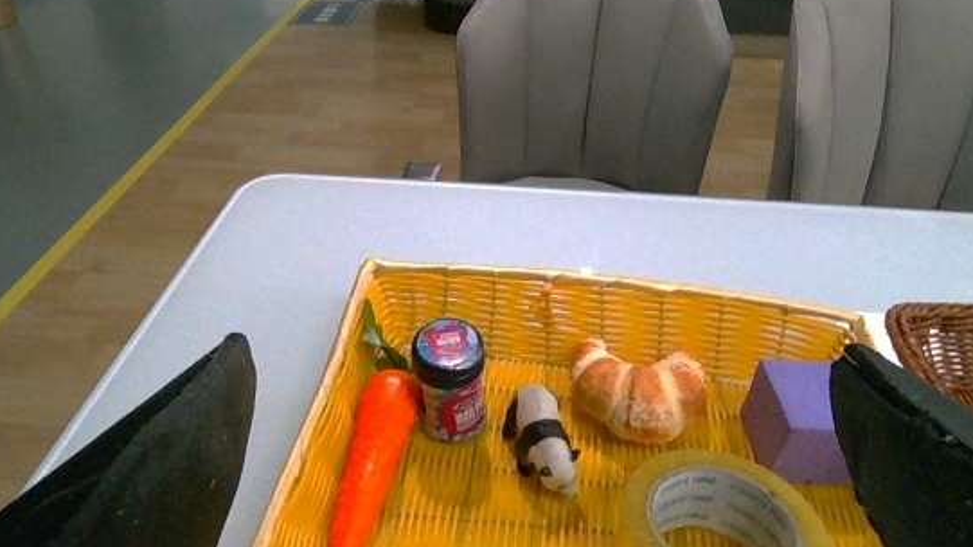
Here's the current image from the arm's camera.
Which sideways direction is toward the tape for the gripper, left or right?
right
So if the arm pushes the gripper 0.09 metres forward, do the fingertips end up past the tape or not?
no
